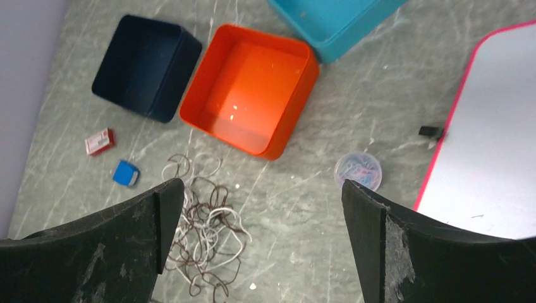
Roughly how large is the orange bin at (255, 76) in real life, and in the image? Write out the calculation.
Real span ≈ 19.7 cm
Edges: (225, 142), (275, 35)
Apparent span = √((275 − 225)² + (142 − 35)²) = 118 px
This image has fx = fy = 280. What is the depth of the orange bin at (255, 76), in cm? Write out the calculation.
Distance from the camera = focal length × real span / apparent span = 280 × 19.7 / 118 = 46.7 cm
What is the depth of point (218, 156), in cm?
49.2
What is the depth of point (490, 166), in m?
0.29
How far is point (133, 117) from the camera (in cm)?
58.7
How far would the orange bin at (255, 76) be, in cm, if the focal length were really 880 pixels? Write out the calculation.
Distance from the camera = focal length × real span / apparent span = 880 × 19.7 / 118 = 146.9 cm
